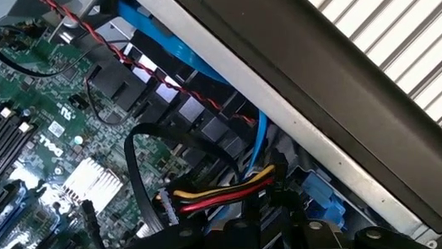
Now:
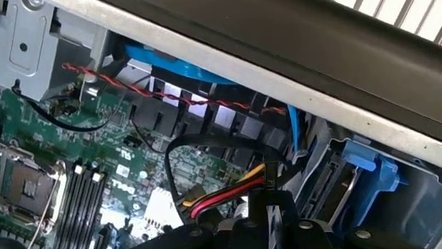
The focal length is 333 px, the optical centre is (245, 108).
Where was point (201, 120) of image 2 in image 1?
[165, 104]
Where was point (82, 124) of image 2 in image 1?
[27, 65]
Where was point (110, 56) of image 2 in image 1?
[97, 7]
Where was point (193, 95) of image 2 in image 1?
[167, 77]
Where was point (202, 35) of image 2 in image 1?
[210, 21]
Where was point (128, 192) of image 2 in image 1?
[54, 153]
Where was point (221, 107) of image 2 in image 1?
[192, 99]
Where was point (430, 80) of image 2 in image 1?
[408, 141]
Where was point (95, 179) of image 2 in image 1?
[22, 128]
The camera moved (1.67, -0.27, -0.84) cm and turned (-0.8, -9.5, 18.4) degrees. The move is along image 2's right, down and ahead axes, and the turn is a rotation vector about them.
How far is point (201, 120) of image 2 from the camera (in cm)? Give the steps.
In image 1: (165, 104)
Lens distortion: small
Corrected for the turn = (165, 104) rotated by (0.8, 9.5, -18.4) degrees = (223, 116)
Shift in x = 223 - 201 = 22 px
Pixels from centre = 223 - 245 = -22 px
Depth = (focal length · move right - pixels from centre · move ahead) / shift = (333 · 1.67 - (-22) · (-0.84)) / 22 = (556.11 - 18.48) / 22 = 537.63 / 22 = 24.4 cm
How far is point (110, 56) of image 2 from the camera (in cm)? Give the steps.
In image 1: (97, 7)
Lens distortion: small
Corrected for the turn = (97, 7) rotated by (0.8, 9.5, -18.4) degrees = (135, 49)
Shift in x = 135 - 110 = 25 px
Pixels from centre = 135 - 245 = -110 px
Depth = (focal length · move right - pixels from centre · move ahead) / shift = (333 · 1.67 - (-110) · (-0.84)) / 25 = (556.11 - 92.4) / 25 = 463.71 / 25 = 18.5 cm
